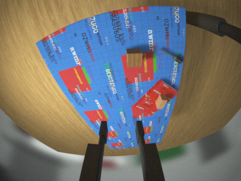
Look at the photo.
Input: Checking: how far is the block near (134, 57) from my camera right now?
Output: 320 mm
Input: What depth does the camera see the surface at (168, 14) at?
Output: 256 mm
Input: Estimate depth: the box near (161, 101).
Output: 450 mm
Input: Give an estimate of the distance between the box near (161, 101) and the surface at (212, 62).
Output: 1316 mm
Input: Which one is deeper in the image, the surface at (8, 61) or the screwdriver near (173, 57)?
Output: the surface at (8, 61)
Input: How far is the book near (153, 96) from me, looking through this camera?
Output: 483 mm
Input: Does the surface at (63, 28) lie beyond 100 mm of the camera? Write 1 for yes and 0 for no.
Output: 1
